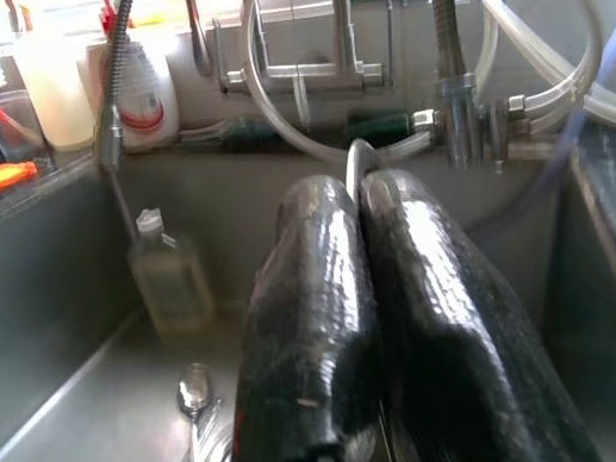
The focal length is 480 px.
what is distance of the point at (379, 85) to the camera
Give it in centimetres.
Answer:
45.8 cm
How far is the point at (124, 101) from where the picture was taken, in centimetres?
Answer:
55.4 cm
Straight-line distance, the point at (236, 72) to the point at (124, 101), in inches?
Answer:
5.8 in
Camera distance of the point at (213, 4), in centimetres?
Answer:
53.8 cm
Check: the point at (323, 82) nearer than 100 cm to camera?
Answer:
yes
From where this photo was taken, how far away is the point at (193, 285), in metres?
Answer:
0.594 m
